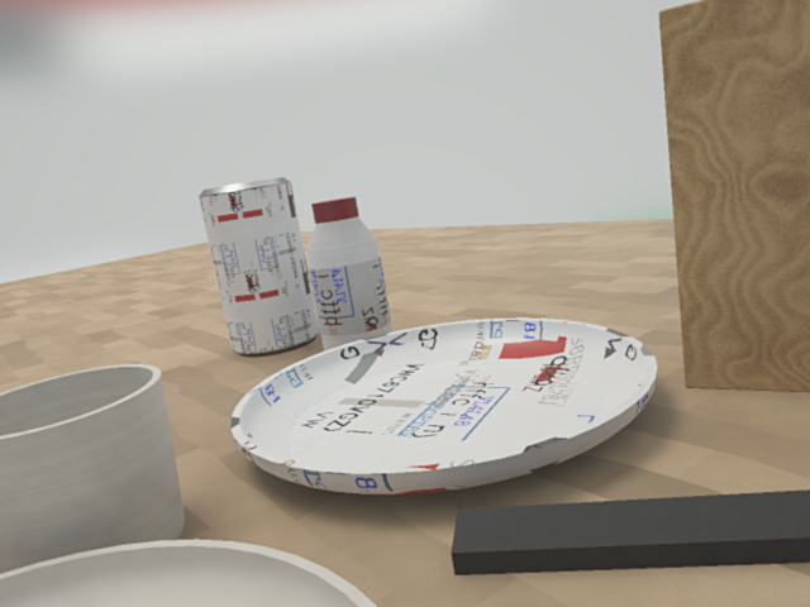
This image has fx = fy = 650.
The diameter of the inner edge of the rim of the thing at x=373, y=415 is 18.4 cm.
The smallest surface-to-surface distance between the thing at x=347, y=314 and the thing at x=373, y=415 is 3.2 cm.
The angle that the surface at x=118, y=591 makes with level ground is 37°.
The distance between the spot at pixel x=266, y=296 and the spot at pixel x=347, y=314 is 6.8 cm.
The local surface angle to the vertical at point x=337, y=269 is 1°.
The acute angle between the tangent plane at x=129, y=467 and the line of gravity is 4°.
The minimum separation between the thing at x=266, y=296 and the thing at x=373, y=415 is 9.0 cm.
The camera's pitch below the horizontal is 12°.
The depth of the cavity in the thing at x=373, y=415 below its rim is 1.7 cm.
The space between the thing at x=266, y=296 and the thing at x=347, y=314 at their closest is 2.0 cm.
